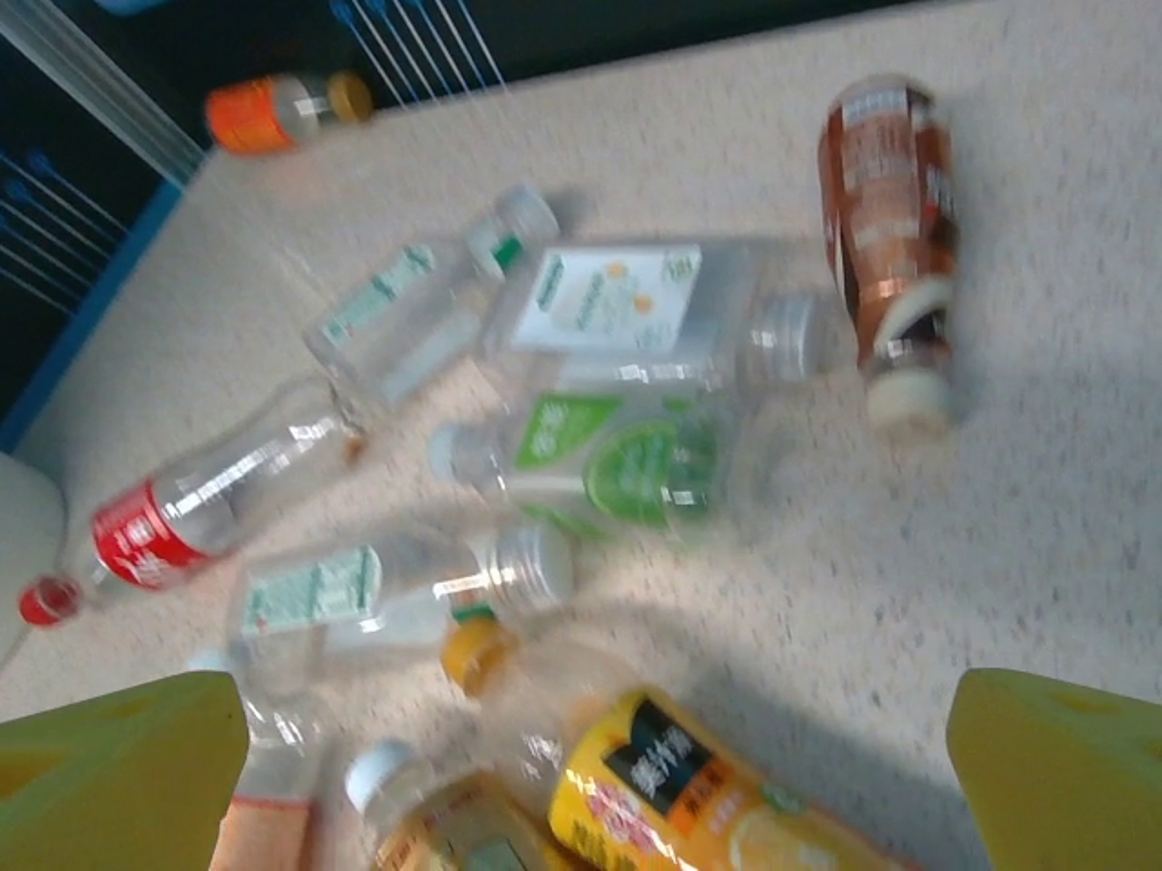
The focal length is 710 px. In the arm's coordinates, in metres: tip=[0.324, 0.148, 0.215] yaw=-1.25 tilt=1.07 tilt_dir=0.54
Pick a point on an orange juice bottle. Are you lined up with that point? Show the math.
Orange juice bottle: at (603, 757)
Where the gripper would land, going straight down: (787, 811)
Gap right in the picture ≈ -0.053 m
Gap up in the picture ≈ 0.017 m
Picture right, in the arm's axes = (cos(yaw), sin(yaw)) = (cos(-1.25), sin(-1.25)) = (0.315, -0.949)
Picture up, in the arm's axes = (-sin(yaw), cos(yaw)) = (0.949, 0.315)
Move = gap right * picture right + gap up * picture up = -0.053 * (0.315, -0.949) + 0.017 * (0.949, 0.315) = (-0.001, 0.056) m
New position = tip + move = (0.324, 0.148) + (-0.001, 0.056) = (0.323, 0.204) m
Distance to move = sqrt((-0.001)^2 + 0.056^2) = 0.056 m
Lined up (within 0.02 m)? 0.056 >= 0.02, so no
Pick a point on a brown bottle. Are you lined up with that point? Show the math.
Brown bottle: at (885, 149)
Where the gripper would land, going straight down: (787, 811)
Gap right in the picture ≈ 0.085 m
Gap up in the picture ≈ 0.254 m
Picture right, in the arm's axes = (cos(yaw), sin(yaw)) = (cos(-1.25), sin(-1.25)) = (0.315, -0.949)
Picture up, in the arm's axes = (-sin(yaw), cos(yaw)) = (0.949, 0.315)
Move = gap right * picture right + gap up * picture up = 0.085 * (0.315, -0.949) + 0.254 * (0.949, 0.315) = (0.268, -0.001) m
New position = tip + move = (0.324, 0.148) + (0.268, -0.001) = (0.592, 0.147) m
Distance to move = sqrt(0.268^2 + (-0.001)^2) = 0.268 m
Lined up (within 0.02 m)? 0.268 >= 0.02, so no
